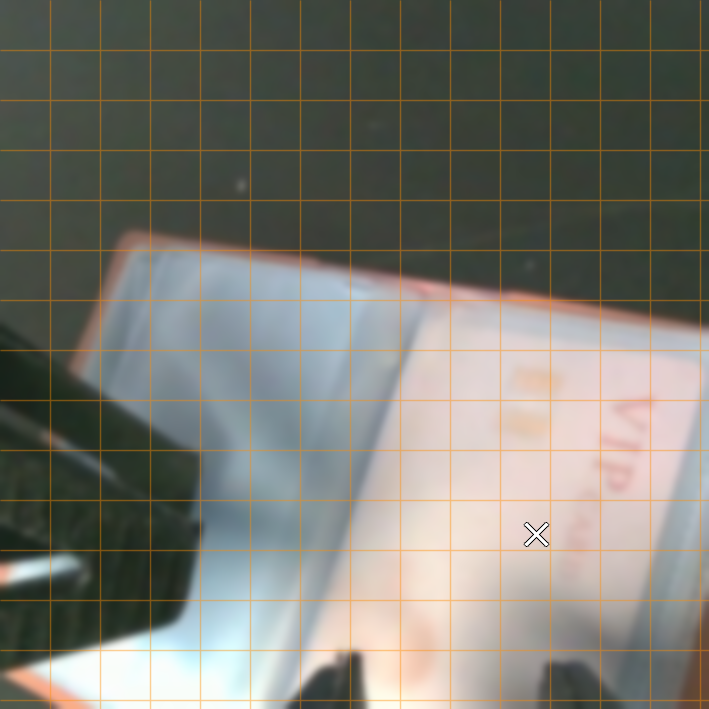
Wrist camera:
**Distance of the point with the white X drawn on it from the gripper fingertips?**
My estimate: 1.4 inches.

